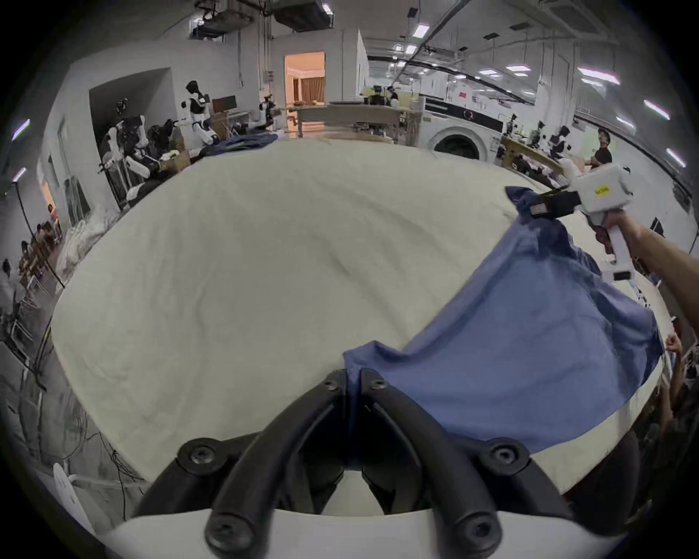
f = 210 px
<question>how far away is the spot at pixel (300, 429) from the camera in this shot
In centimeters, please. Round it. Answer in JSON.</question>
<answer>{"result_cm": 6}</answer>
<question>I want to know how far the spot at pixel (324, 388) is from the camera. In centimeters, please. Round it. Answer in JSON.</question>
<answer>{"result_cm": 9}</answer>
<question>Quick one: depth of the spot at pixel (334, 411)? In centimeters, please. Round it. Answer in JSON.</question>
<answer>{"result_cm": 8}</answer>
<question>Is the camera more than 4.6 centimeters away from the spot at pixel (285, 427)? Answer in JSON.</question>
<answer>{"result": true}</answer>
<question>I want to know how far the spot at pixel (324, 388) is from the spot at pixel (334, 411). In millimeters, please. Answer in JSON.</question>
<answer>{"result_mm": 13}</answer>
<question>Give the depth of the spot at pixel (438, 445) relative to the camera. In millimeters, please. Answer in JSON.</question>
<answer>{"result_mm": 48}</answer>
